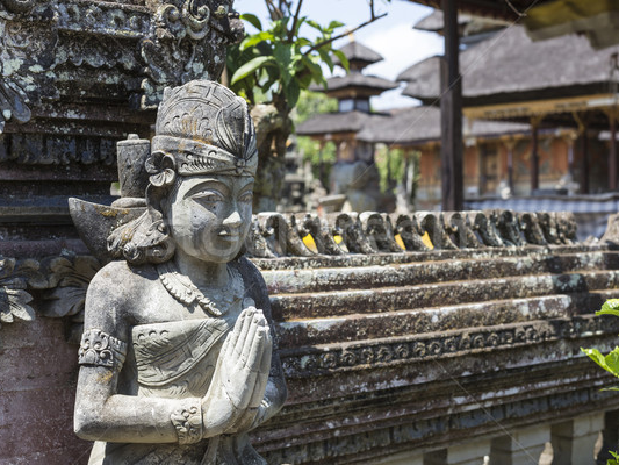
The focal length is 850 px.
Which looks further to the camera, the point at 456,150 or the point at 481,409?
the point at 456,150

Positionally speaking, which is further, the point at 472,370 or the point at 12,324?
the point at 472,370

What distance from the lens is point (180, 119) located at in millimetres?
2584

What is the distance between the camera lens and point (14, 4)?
2878 millimetres

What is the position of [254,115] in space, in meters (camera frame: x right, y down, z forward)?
(-0.39, -0.83, 6.06)

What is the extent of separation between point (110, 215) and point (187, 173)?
0.37 m

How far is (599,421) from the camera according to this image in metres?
5.10

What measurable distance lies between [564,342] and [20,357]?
2.85 meters

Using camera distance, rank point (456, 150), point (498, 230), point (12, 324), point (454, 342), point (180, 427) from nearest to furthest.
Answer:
point (180, 427) < point (12, 324) < point (454, 342) < point (498, 230) < point (456, 150)

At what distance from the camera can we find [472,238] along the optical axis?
4.64 metres

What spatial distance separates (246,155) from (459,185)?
5.50m

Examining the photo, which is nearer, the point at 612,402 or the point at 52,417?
the point at 52,417

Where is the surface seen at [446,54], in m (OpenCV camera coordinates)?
(1.25, -1.62, 7.75)

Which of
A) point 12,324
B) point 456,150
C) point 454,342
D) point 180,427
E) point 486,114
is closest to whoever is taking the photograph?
point 180,427

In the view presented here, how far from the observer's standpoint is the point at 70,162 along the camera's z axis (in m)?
3.27

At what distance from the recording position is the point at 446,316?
13.5 ft

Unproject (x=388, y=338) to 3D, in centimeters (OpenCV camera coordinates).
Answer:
(36, 48, 383)

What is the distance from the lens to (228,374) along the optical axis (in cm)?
247

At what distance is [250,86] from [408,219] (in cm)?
216

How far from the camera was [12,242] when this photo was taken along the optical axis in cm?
307

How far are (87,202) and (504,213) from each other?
2.78 meters

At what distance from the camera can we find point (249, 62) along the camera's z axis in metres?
5.66

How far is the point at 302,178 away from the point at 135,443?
21.2m
